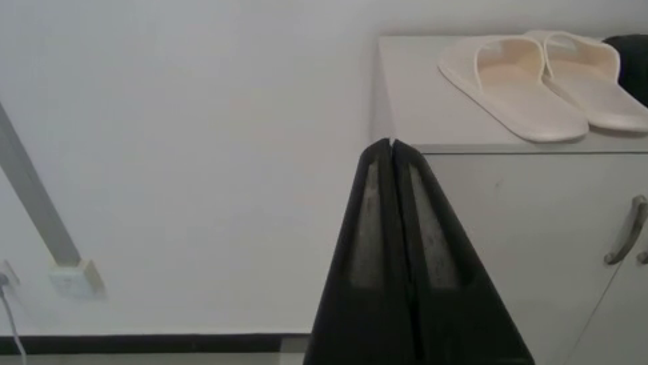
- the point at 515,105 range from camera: 0.351 m.
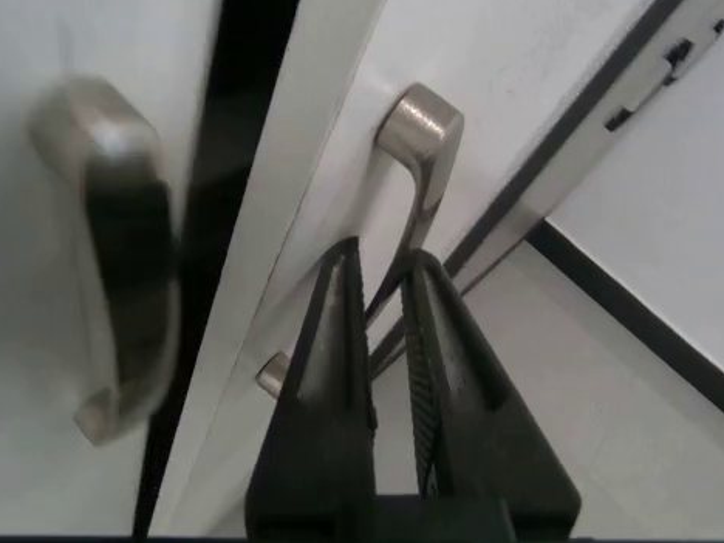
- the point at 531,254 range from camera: 1.071 m.
